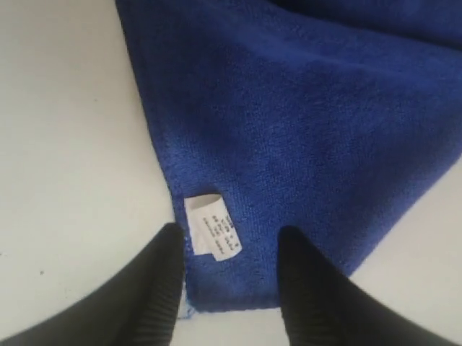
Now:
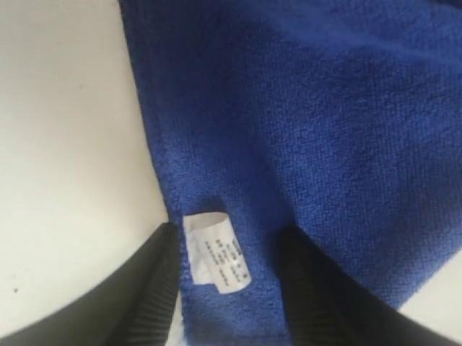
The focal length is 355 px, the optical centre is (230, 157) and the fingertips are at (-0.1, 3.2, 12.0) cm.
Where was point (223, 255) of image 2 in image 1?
[219, 228]
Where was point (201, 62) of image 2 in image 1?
[192, 76]
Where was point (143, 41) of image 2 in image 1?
[143, 60]
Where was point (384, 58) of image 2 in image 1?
[332, 69]
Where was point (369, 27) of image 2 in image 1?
[314, 49]
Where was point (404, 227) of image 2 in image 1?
[358, 200]
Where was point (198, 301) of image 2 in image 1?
[198, 269]
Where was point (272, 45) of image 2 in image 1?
[247, 61]
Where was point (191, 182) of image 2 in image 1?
[190, 171]
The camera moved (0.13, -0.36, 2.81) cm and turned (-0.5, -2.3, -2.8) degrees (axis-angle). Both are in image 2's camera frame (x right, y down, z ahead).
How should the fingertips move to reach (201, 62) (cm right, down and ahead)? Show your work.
Match in image 1: (192, 76)
Lens distortion: small
Without the rotation = (192, 76) rotated by (0.5, 2.3, 2.8) degrees = (210, 72)
Shift in y = 72 - 62 = 10 px
Pixels from centre = 72 - 157 = -85 px
Depth = (focal length × move down - pixels from centre × move ahead) / shift = (355 × (-0.36) - (-85) × 2.81) / 10 = (-127.8 - (-238.85)) / 10 = 111.05 / 10 = 11.1 cm
Right of the camera = (x - centre x) × depth / focal length = (201 - 230) × 11.1 / 355 = -0.9 cm
Down from the camera = (y - centre y) × depth / focal length = (62 - 157) × 11.1 / 355 = -3.0 cm
Offset = (right, down, depth) - fingertips = (-0.9, -3.0, 11.1) - (-0.1, 3.2, 12.0) = (-0.8, -6.2, -0.9) cm
Between the fingers? no
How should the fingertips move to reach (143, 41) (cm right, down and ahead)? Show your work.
Match in image 1: (143, 60)
Lens distortion: small
Without the rotation = (143, 60) rotated by (0.5, 2.3, 2.8) degrees = (163, 54)
Shift in x = 163 - 143 = 20 px
Pixels from centre = 163 - 230 = -67 px
Depth = (focal length × move right - pixels from centre × move ahead) / shift = (355 × 0.13 - (-67) × 2.81) / 20 = (46.15 - (-188.27)) / 20 = 234.42 / 20 = 11.7 cm
Right of the camera = (x - centre x) × depth / focal length = (143 - 230) × 11.7 / 355 = -2.9 cm
Down from the camera = (y - centre y) × depth / focal length = (41 - 157) × 11.7 / 355 = -3.8 cm
Offset = (right, down, depth) - fingertips = (-2.9, -3.8, 11.7) - (-0.1, 3.2, 12.0) = (-2.8, -7.0, -0.3) cm
Between the fingers? no
